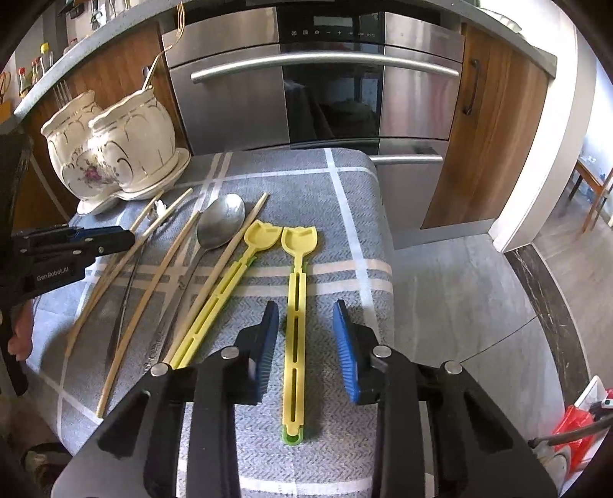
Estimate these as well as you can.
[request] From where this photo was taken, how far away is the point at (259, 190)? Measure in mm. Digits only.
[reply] 209
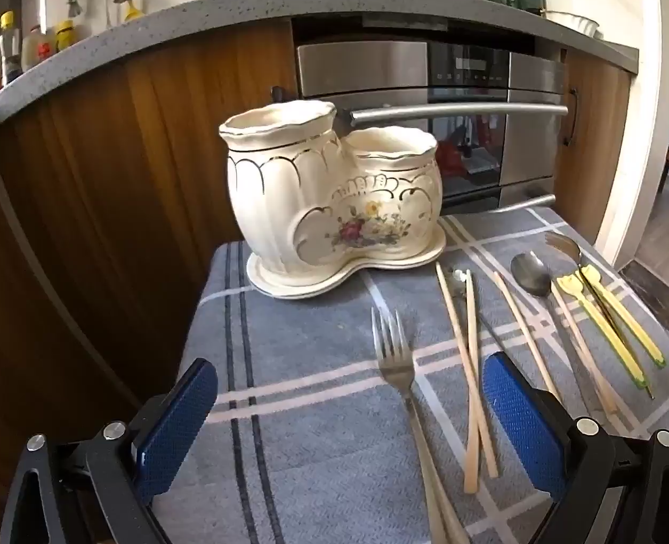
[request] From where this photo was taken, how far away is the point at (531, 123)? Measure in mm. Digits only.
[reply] 536
